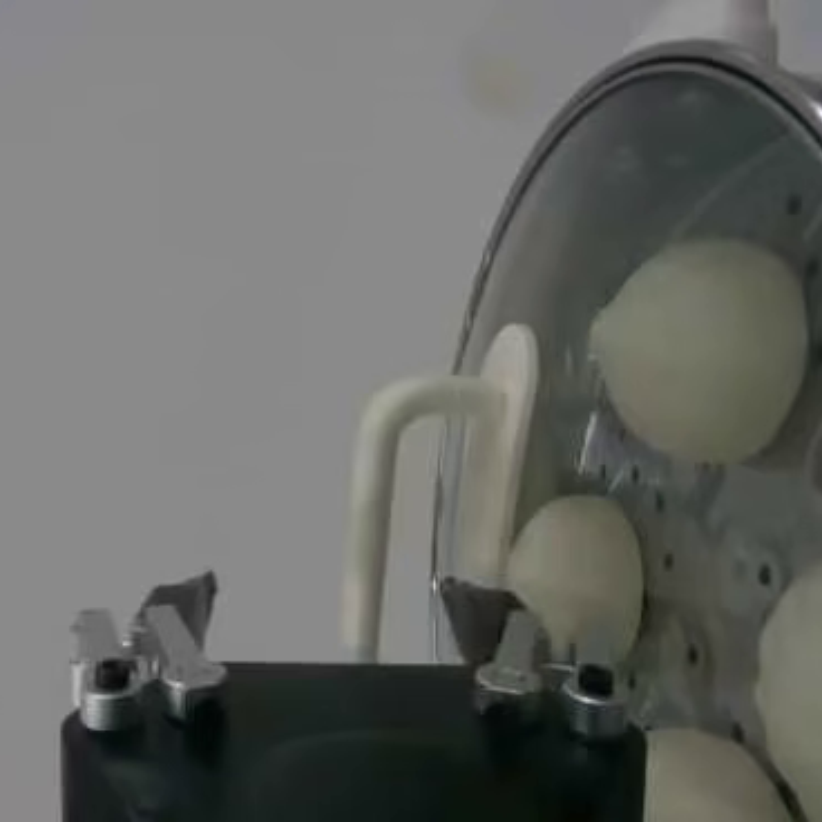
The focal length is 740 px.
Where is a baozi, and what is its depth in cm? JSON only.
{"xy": [700, 347], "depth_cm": 23.7}
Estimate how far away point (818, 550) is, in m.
0.224
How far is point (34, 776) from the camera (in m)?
0.585
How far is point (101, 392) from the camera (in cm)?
57.5
